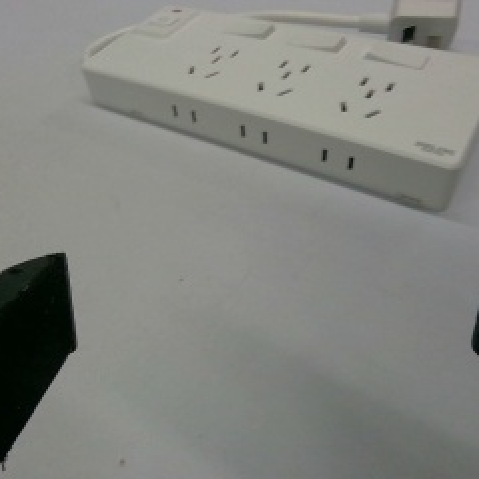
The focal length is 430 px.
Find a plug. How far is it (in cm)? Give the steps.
Location: (422, 24)
Opposite edges: (390, 23), (456, 23)
Size in the image = 456 - 390 = 66 px
True size ≈ 3.4 cm
Distance from the camera = focal length * true size / size in the image = 430 * 3.4 / 66 = 22.2 cm
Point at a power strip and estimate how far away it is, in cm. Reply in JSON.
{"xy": [358, 108], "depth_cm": 19.6}
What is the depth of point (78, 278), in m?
0.183
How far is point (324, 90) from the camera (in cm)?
20.8
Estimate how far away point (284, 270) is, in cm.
17.4
